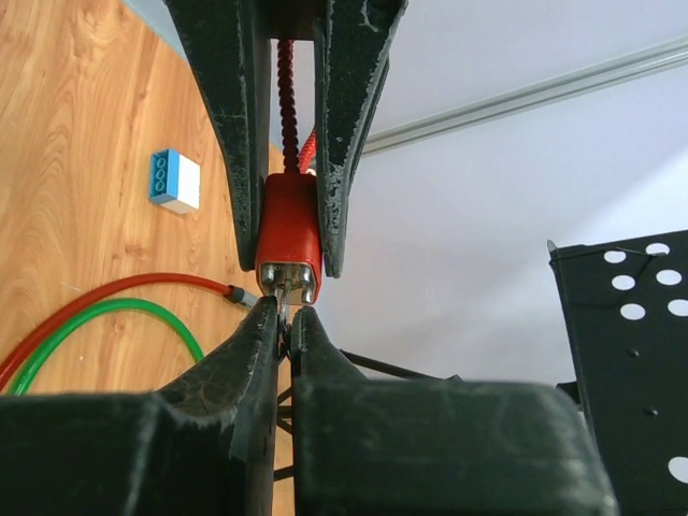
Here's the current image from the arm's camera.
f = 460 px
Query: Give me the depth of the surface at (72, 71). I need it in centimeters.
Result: 48.0 cm
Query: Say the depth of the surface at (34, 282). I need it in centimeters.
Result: 40.1 cm
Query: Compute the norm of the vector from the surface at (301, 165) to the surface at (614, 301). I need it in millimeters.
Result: 507 mm
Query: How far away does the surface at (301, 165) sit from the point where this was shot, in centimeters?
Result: 15.1 cm
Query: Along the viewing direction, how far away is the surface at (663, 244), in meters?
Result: 0.569 m
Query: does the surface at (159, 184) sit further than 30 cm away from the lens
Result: Yes
